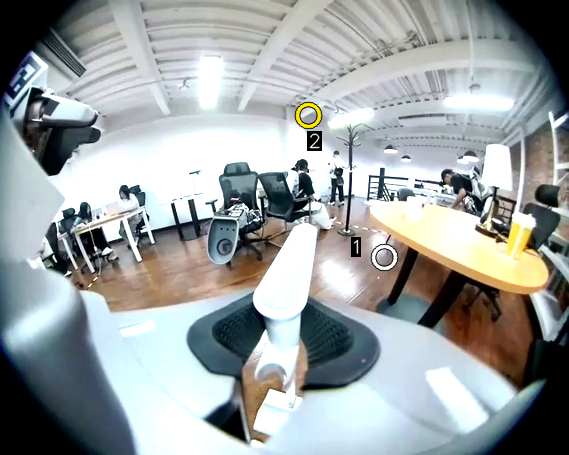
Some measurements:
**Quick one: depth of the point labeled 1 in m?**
It's roughly 1.32 m from the lens.

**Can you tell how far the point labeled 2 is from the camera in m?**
Somewhere near 3.36 m.

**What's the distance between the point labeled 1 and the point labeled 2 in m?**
Around 4.18 m, point to point.

